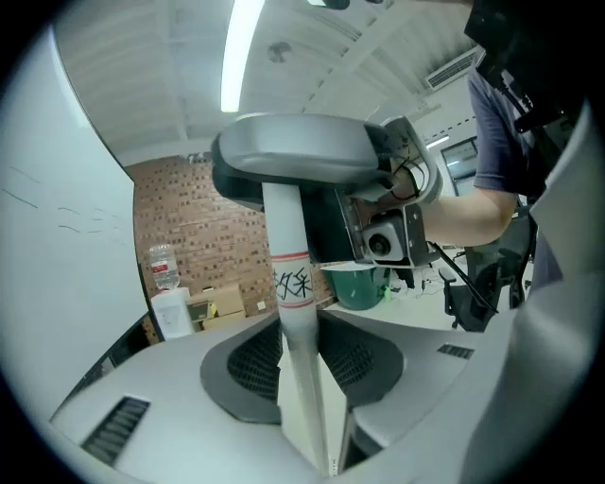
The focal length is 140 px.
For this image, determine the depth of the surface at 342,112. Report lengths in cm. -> 174.2cm
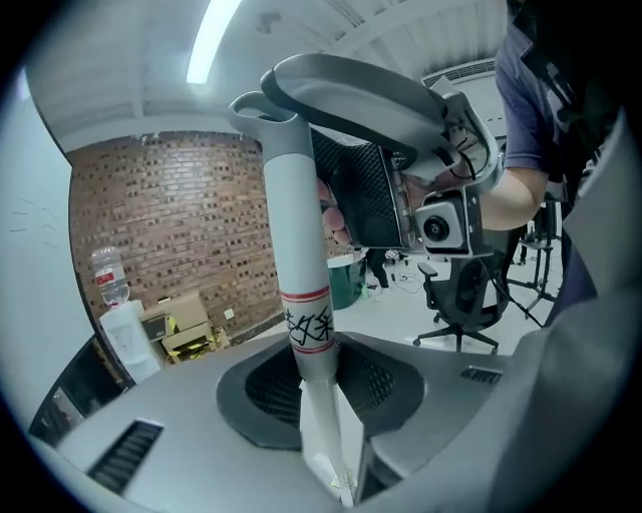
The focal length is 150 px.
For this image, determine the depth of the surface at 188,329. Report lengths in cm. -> 89.4cm
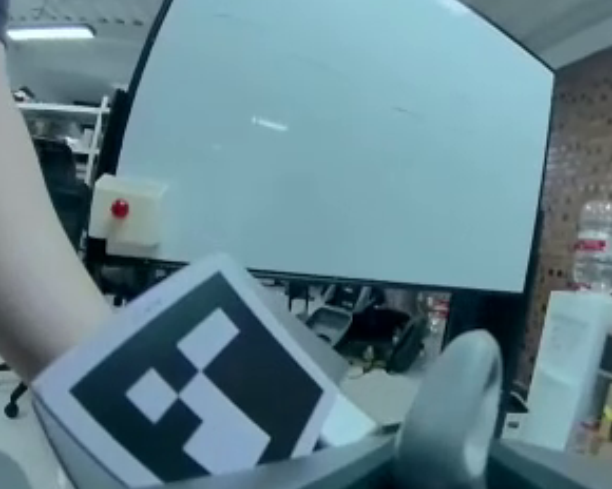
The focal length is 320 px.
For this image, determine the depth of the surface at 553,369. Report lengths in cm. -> 104.7cm
